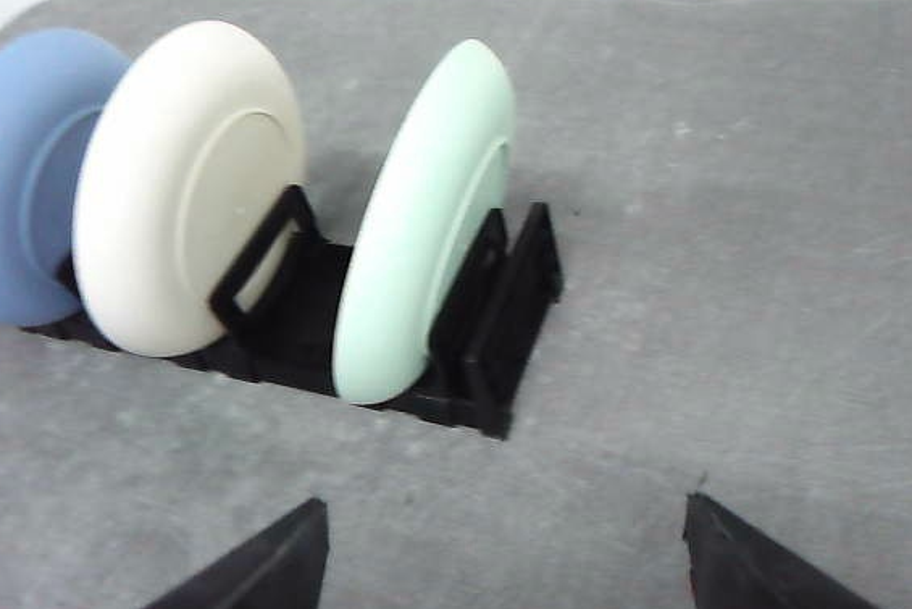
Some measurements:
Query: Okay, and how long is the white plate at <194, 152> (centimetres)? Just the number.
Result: 18.2
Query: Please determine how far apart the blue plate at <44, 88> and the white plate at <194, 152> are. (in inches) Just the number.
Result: 4.5
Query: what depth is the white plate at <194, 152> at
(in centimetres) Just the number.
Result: 38.1
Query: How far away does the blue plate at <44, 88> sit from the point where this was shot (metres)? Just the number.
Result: 0.414
